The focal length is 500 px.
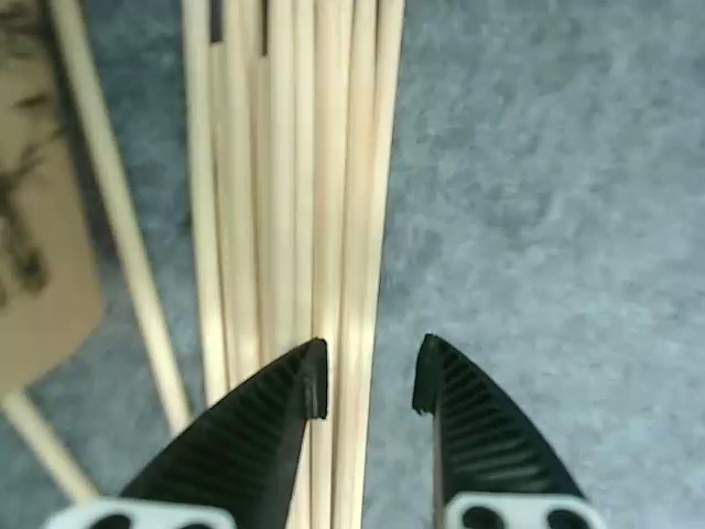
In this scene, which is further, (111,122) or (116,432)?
(116,432)

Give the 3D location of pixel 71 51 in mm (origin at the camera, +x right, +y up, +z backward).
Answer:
(-66, 48, -112)

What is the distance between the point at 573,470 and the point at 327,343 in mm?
90

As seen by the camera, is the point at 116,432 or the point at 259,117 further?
the point at 116,432

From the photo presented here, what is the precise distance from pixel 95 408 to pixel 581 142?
0.15 m

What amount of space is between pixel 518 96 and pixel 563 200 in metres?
0.03

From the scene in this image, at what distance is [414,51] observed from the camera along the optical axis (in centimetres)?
11.7

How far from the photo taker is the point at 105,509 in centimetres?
7.3

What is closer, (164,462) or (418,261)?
(164,462)

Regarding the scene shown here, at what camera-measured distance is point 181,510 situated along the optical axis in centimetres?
7.4

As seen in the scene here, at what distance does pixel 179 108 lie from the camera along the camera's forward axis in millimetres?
118

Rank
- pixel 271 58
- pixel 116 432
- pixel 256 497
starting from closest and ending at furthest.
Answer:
pixel 256 497
pixel 271 58
pixel 116 432

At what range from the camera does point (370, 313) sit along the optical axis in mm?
134

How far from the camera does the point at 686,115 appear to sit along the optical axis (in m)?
0.12

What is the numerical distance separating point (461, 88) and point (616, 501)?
5.49 inches

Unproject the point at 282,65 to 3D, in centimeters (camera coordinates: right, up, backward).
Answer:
(-1.8, 4.5, -11.2)

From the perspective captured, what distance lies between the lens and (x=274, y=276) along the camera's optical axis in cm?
12.6

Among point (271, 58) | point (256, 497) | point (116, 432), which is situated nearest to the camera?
point (256, 497)

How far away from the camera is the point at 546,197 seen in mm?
128

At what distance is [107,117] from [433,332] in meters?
0.10

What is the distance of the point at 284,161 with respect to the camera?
0.12 m

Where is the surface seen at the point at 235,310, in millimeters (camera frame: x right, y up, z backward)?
(-34, -12, -131)
